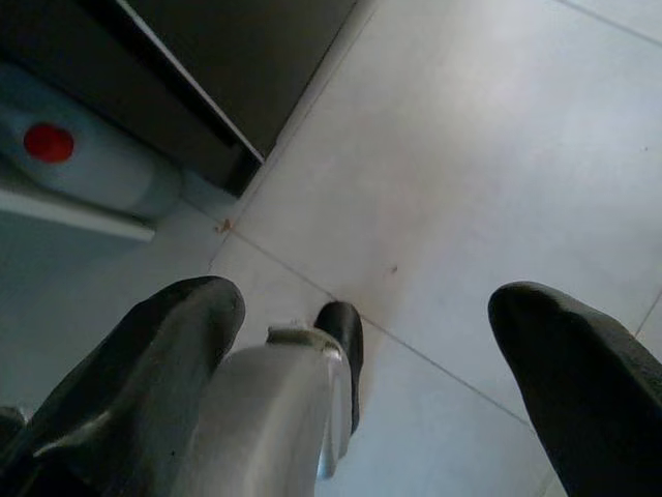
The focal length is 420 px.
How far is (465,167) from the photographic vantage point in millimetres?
601

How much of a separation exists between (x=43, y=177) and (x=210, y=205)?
8.88 inches

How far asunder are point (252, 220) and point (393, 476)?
421 mm

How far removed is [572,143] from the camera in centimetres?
58.6

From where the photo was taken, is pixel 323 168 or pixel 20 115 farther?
pixel 323 168

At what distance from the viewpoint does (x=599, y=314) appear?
0.075 m

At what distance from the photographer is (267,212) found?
25.10 inches

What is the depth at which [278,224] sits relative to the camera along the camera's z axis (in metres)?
0.635

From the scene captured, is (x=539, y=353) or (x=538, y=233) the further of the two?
(x=538, y=233)

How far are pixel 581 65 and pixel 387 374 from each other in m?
0.523

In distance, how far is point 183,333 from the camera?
7.3cm

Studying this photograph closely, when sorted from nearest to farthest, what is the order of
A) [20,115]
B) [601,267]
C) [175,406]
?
[175,406], [20,115], [601,267]

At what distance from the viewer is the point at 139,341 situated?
6.6cm

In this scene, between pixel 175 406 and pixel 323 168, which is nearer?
pixel 175 406

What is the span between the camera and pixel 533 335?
0.283 feet

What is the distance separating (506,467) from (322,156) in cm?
50.4

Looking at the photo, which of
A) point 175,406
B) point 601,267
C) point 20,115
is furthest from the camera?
point 601,267

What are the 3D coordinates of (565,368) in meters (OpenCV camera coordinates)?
(0.043, 0.022, 0.076)

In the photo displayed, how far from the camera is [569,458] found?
75 mm

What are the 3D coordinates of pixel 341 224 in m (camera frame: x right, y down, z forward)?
(0.019, -0.034, 0.623)

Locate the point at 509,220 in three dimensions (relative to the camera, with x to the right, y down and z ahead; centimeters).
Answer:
(25.5, -3.8, 58.9)

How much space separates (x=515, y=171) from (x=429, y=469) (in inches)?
17.07

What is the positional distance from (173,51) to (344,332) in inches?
15.35
